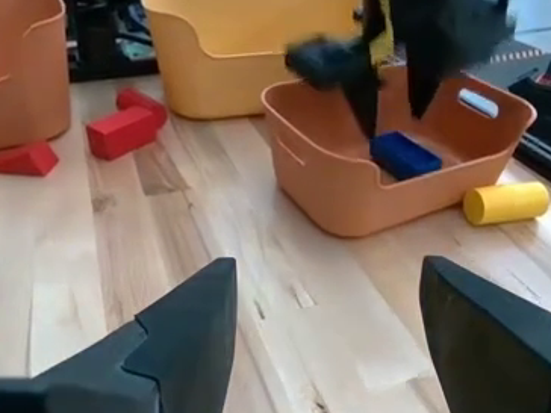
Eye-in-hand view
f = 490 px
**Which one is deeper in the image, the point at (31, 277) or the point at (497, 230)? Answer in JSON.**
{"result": "point at (497, 230)"}

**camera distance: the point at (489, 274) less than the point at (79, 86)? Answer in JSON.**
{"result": true}

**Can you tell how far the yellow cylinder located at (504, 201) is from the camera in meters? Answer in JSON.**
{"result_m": 0.393}

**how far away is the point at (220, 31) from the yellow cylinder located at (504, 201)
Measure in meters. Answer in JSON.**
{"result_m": 0.436}

